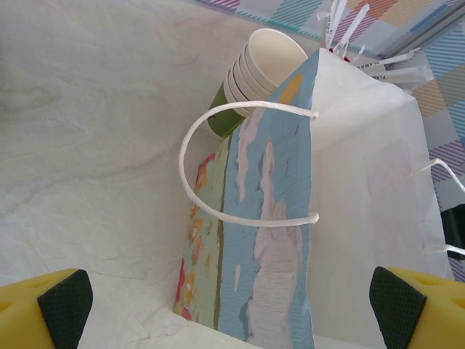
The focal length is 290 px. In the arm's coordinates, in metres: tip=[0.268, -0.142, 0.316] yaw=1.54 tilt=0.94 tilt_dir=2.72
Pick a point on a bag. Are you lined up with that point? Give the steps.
Bag: pixel (245, 276)
Spot straight below the gripper: (115, 291)
Gap right in the picture ≈ 0.067 m
Gap up in the picture ≈ 0.008 m
Picture right, in the arm's axes = (cos(yaw), sin(yaw)) = (cos(1.54), sin(1.54)) = (0.031, 1.000)
Picture up, in the arm's axes = (-sin(yaw), cos(yaw)) = (-1.000, 0.031)
Move = gap right × picture right + gap up × picture up = 0.067 × (0.031, 1.000) + 0.008 × (-1.000, 0.031) = (-0.006, 0.067) m
Goal = tip + move = (0.268, -0.142) + (-0.006, 0.067) = (0.262, -0.075) m
Distance to move = √((-0.006)² + 0.067²) = 0.067 m
Lined up (within 0.02 m)? 0.067 ≥ 0.02, so no
